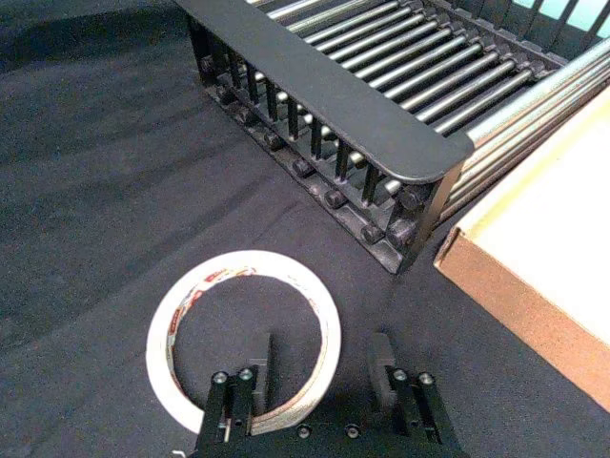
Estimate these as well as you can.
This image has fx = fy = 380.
<question>Report the point-to-point distance between the spot at pixel (91,425) and the spot at pixel (366,382). (Unit: m)</question>
<answer>About 0.127 m.</answer>
<question>Camera-to-spot at pixel (63,364) range? (Unit: m)</question>
<answer>0.184 m or so.</answer>
<question>Please report the distance between the lens and the spot at pixel (213,298). (Unit: m)</question>
<answer>0.204 m, roughly.</answer>
